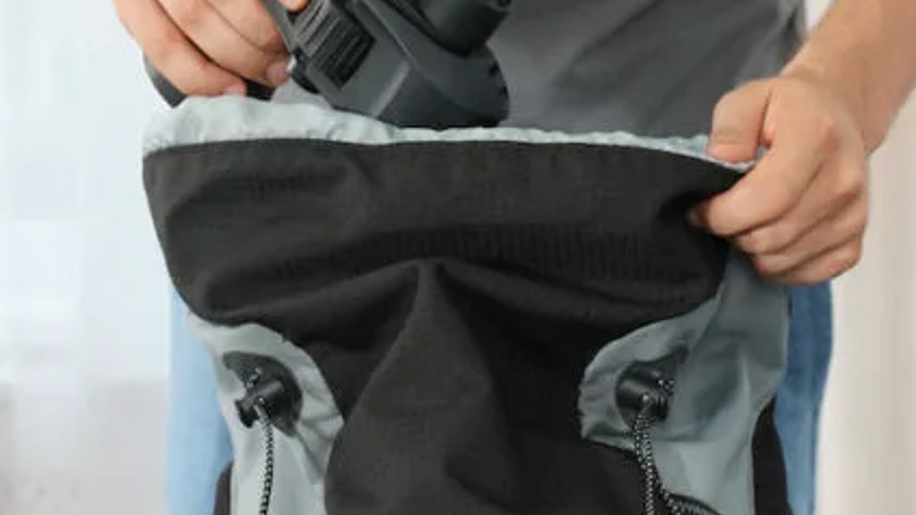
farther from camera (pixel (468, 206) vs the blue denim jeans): blue denim jeans
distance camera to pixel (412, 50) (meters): 1.89
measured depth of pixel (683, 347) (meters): 1.87
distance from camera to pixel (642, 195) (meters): 1.83
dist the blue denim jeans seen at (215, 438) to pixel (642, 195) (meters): 0.50
